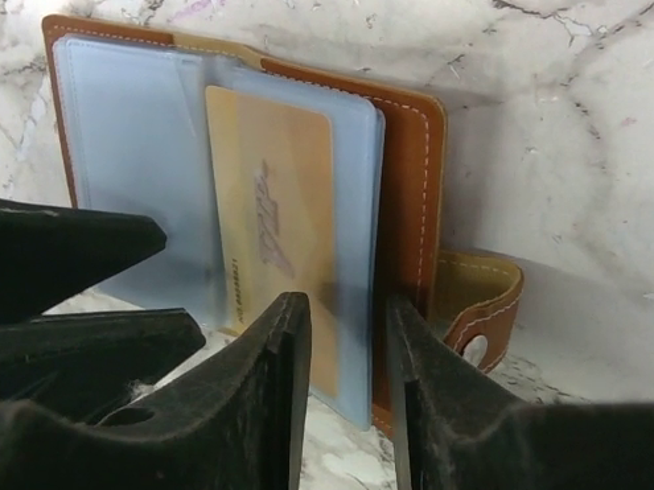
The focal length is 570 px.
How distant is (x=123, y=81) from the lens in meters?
0.18

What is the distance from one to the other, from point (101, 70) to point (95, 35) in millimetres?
15

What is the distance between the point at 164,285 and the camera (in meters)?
0.21

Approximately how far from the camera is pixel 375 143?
0.13 m

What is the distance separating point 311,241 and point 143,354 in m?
0.05

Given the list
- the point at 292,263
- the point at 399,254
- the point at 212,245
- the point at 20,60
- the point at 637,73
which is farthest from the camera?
the point at 20,60

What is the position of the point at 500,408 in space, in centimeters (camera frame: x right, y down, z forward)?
(2.3, 2.2, 7.5)

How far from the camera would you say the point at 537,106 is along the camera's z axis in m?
0.13

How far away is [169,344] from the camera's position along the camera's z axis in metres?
0.16

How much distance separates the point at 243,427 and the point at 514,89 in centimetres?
9.4

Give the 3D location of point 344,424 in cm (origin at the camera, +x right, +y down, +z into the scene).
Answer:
(0.6, 6.3, 20.4)

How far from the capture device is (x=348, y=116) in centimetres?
12.9

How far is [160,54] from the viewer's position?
0.554ft

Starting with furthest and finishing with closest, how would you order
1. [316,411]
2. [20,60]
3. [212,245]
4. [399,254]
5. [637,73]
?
[20,60], [316,411], [212,245], [399,254], [637,73]

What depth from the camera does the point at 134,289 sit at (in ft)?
0.70

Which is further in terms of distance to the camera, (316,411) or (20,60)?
(20,60)

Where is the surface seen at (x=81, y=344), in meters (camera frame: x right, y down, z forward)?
(-0.059, 0.024, 0.142)

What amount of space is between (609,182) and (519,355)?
54mm

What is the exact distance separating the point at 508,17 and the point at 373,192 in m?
0.05

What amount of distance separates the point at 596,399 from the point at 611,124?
0.239ft

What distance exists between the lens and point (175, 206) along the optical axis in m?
0.19

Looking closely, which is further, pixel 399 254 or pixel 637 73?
pixel 399 254
